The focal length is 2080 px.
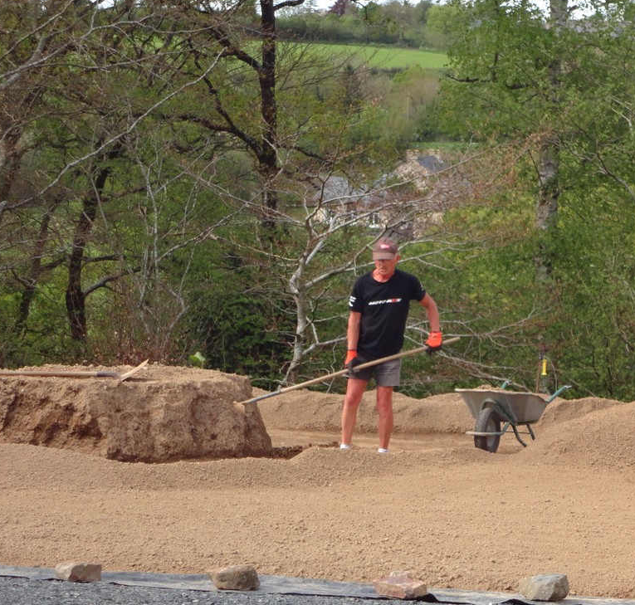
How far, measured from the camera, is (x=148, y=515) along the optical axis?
11540 mm

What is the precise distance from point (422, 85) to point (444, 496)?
61443 mm

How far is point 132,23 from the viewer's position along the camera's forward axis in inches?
981

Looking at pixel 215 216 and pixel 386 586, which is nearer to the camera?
pixel 386 586

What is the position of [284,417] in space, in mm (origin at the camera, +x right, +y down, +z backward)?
(-364, 1255, -22815)

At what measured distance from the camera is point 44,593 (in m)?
8.02

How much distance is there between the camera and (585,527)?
11632 millimetres

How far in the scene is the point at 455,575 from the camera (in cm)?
922

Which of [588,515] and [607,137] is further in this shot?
[607,137]

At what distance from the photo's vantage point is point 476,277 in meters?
31.9

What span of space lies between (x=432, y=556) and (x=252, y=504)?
107 inches

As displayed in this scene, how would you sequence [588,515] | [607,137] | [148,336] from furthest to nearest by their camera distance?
[607,137], [148,336], [588,515]

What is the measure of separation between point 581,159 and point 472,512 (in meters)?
18.9

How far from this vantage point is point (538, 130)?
96.4 ft

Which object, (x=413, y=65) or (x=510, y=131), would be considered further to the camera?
(x=413, y=65)

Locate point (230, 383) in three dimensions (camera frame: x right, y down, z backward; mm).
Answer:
(-710, 656, -16953)

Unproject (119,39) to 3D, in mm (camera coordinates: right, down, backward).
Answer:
(-2941, -3901, -30843)

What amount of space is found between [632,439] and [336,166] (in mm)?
15808

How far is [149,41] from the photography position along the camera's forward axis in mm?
30766

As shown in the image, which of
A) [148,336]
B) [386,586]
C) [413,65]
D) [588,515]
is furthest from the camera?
[413,65]

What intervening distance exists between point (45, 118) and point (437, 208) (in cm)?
685

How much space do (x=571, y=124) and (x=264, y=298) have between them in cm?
514

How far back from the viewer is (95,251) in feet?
106
